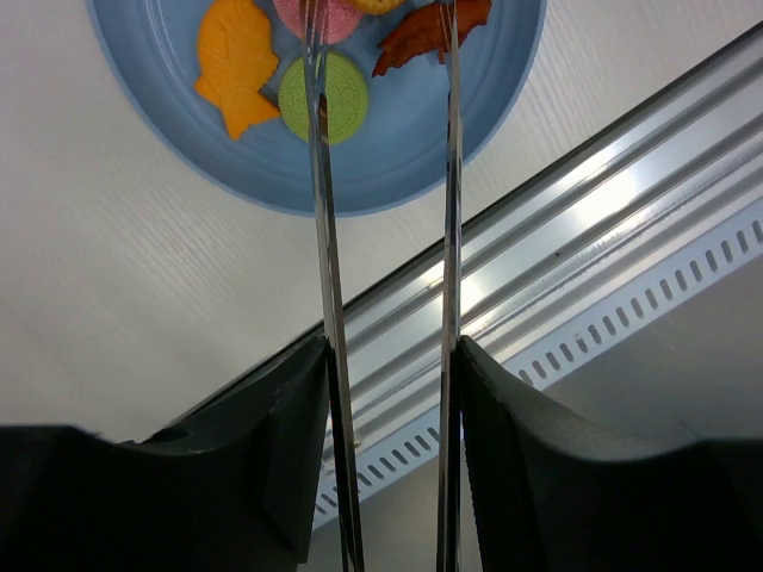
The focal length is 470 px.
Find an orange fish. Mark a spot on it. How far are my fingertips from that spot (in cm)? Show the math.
Where the fingertips would meet: at (390, 346), depth: about 14.9 cm
Orange fish: at (236, 58), depth: about 21.2 cm
Forward = object depth - fingertip depth = 21.2 - 14.9 = 6.3 cm
Right of the fingertips: about -7.0 cm
Down from the fingertips: about -12.4 cm
Distance = sqrt(forward^2 + right^2 + down^2) = sqrt(6.3^2 + (-7.0)^2 + (-12.4)^2) = 15.6 cm
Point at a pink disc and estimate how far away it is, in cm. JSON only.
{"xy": [346, 26], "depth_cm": 21.0}
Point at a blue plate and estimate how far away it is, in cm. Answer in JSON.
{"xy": [390, 163], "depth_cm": 25.1}
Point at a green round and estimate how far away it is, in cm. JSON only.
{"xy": [346, 82], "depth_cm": 22.7}
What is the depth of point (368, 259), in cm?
28.1
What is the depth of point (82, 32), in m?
0.217
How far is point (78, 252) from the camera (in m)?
0.260
